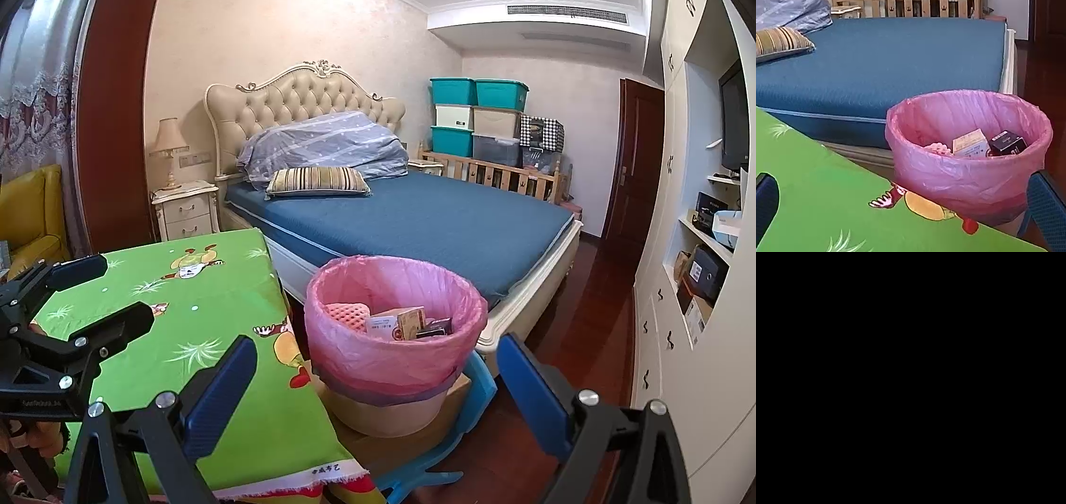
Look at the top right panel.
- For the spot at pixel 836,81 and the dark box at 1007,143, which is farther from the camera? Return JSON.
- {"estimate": "spot at pixel 836,81"}
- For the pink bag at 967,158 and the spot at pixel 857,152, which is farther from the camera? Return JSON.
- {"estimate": "spot at pixel 857,152"}
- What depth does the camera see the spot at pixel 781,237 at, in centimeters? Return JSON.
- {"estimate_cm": 26.7}
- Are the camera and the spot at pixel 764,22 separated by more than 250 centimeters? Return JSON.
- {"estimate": false}
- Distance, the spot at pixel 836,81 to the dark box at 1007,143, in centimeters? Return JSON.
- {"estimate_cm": 74.0}
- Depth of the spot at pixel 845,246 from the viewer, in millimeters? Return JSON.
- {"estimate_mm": 262}
